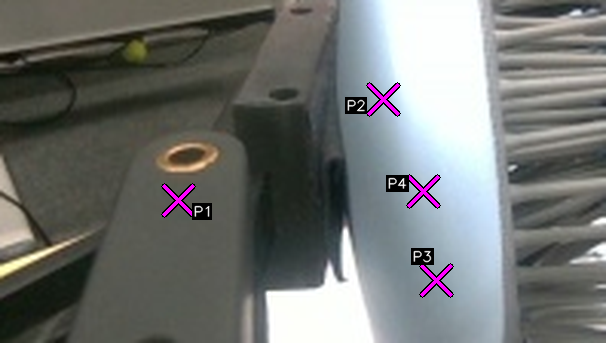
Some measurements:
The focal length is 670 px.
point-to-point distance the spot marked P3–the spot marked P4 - 1 cm.
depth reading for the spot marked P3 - 8 cm.
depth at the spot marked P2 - 8 cm.
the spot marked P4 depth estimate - 8 cm.
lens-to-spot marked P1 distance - 8 cm.
